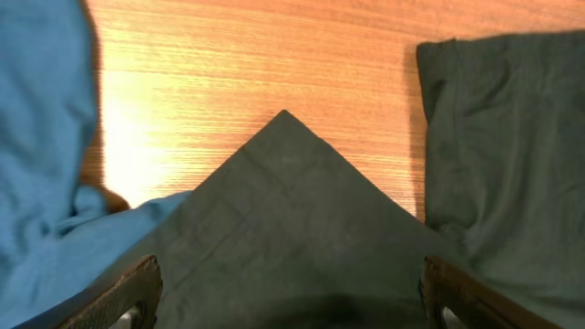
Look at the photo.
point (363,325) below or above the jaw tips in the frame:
below
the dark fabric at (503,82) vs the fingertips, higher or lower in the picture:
higher
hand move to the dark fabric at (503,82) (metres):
0.23 right; 0.01 up; 0.26 forward
